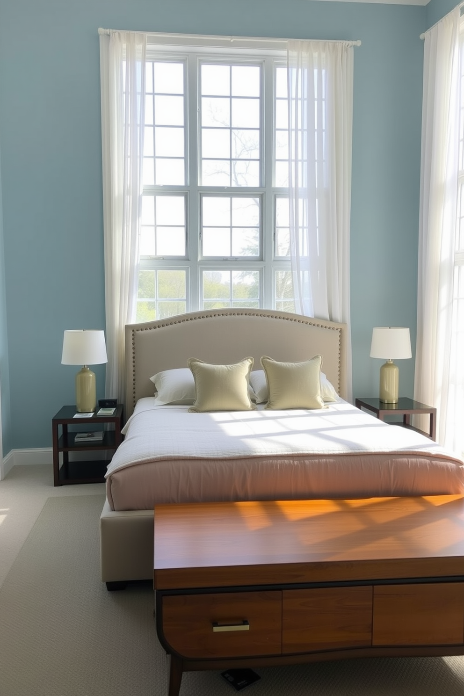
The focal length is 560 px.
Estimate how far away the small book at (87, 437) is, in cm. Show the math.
Edge pixels: (74, 438), (104, 435)
Actual size: about 22.4 cm
Size in the image = sqrt((104 - 74)^2 + (438 - 435)^2) = 30 px
Depth = focal length * actual size / size in the image = 560 * 22.4 / 30 = 418.1 cm
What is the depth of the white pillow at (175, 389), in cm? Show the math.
Edge pixels: (150, 379), (193, 379)
Actual size: about 31.2 cm
Size in the image = 193 - 150 = 43 px
Depth = focal length * actual size / size in the image = 560 * 31.2 / 43 = 406.3 cm
